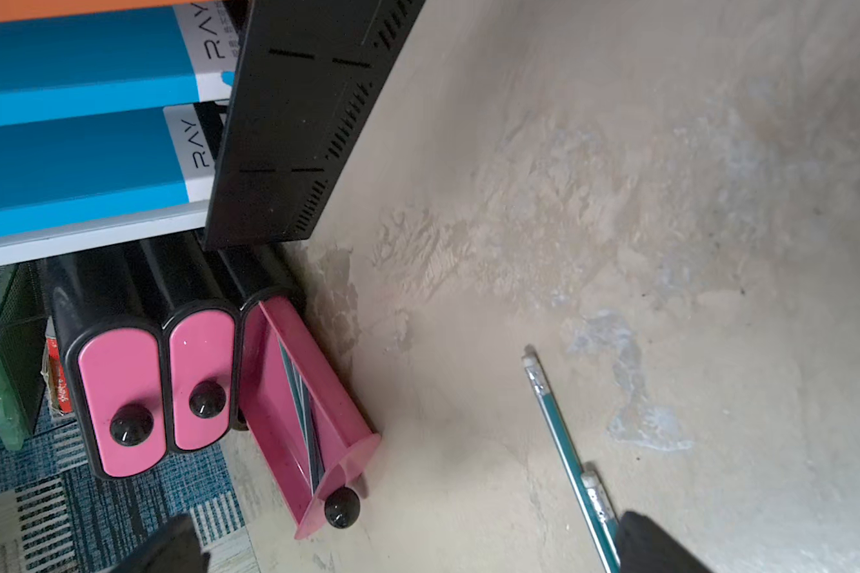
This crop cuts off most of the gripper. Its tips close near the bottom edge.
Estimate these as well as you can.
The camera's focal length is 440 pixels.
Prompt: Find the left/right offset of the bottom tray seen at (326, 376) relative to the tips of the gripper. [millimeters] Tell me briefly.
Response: It's 69 mm left.

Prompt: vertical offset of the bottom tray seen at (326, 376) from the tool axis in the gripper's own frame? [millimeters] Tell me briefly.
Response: Move 128 mm down.

